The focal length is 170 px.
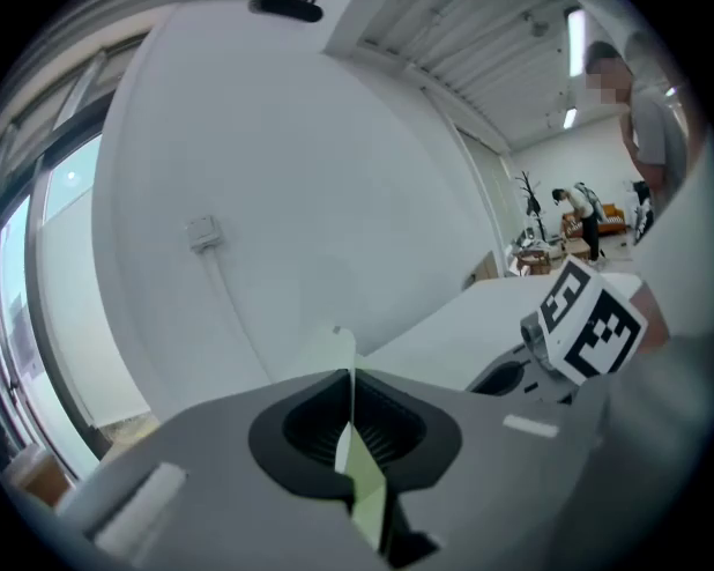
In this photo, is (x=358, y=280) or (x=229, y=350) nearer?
(x=229, y=350)

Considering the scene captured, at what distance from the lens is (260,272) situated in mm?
448

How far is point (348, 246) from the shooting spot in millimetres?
586

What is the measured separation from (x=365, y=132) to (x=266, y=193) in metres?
0.59

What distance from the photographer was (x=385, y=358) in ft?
1.43

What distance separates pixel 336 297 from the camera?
0.55m

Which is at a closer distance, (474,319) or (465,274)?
(474,319)

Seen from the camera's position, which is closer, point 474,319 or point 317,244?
point 474,319

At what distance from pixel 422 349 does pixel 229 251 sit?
575 millimetres

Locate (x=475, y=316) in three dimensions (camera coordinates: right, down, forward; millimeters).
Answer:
(341, 88, 448)

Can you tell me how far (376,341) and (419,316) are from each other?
0.818 feet

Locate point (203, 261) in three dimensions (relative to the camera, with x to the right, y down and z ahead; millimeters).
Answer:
(-408, -64, 373)

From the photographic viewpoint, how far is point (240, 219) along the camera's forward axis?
1.397 ft

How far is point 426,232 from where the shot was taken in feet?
2.64

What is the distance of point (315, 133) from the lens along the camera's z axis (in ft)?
1.81

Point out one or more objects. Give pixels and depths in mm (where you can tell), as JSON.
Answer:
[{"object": "white wall", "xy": [285, 191], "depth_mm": 493}, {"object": "thin green sheet", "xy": [356, 461]}]

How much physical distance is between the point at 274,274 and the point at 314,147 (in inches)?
19.81

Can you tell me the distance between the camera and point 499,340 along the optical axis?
311 millimetres
